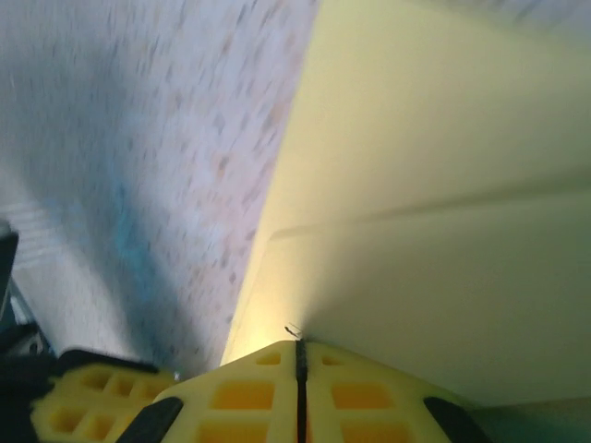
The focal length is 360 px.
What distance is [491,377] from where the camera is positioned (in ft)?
0.200

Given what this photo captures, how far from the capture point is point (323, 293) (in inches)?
3.32

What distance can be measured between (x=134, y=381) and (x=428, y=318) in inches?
5.17

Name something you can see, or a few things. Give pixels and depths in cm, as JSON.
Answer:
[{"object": "sheet", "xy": [434, 185], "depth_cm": 6.1}]

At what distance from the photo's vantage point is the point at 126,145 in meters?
0.146

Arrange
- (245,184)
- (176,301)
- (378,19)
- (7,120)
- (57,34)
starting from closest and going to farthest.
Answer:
(378,19) → (245,184) → (176,301) → (57,34) → (7,120)

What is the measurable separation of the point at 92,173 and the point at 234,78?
129 millimetres

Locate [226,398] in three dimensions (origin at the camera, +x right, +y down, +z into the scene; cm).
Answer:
(-1.3, 3.3, 6.8)

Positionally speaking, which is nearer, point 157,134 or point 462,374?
point 462,374

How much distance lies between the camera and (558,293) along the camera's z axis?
0.052 metres

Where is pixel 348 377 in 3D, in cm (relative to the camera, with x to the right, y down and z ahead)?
(1.0, 3.0, 7.1)

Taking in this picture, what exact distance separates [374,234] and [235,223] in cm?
4.6

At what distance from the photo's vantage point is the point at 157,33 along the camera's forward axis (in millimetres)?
111

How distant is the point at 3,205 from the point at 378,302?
1.858 feet

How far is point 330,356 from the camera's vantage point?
7.9cm

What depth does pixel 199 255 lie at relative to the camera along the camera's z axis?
12.4 centimetres

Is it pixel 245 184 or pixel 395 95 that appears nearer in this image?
pixel 395 95

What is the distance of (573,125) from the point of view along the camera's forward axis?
0.046 m
